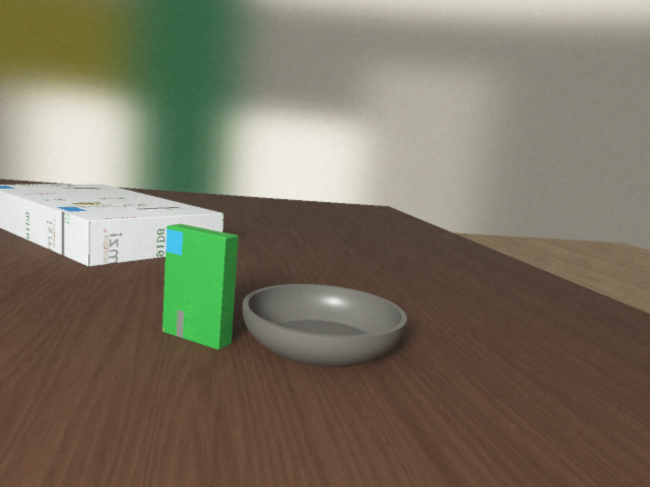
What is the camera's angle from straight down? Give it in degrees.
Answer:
~79°
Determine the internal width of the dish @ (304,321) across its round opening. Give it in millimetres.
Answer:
~99 millimetres
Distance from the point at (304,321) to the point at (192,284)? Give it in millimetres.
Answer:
~92 millimetres
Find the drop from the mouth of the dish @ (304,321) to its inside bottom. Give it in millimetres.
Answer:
~22 millimetres
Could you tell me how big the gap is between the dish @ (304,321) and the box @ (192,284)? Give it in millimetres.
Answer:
~6 millimetres
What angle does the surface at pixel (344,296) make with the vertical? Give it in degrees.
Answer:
~9°
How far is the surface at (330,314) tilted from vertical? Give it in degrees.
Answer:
~46°
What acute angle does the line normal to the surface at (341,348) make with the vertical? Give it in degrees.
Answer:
~78°
